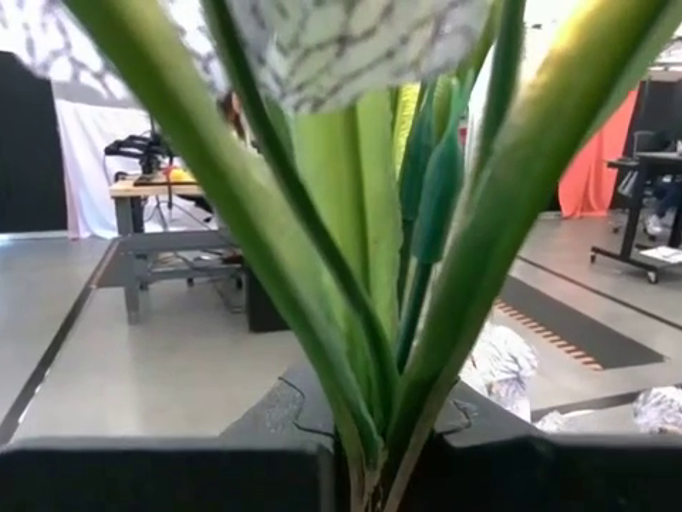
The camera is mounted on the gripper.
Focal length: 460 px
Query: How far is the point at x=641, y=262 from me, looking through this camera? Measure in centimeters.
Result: The depth is 389.6 centimeters.
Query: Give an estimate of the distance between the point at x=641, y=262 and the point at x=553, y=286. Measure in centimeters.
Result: It comes to 92.4 centimeters.
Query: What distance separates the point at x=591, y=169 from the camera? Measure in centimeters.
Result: Estimated at 503.8 centimeters.
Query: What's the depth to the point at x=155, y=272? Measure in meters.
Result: 2.802 meters, roughly.
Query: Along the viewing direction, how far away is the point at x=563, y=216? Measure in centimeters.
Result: Depth: 556.9 centimeters.
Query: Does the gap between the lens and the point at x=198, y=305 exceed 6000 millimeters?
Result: No
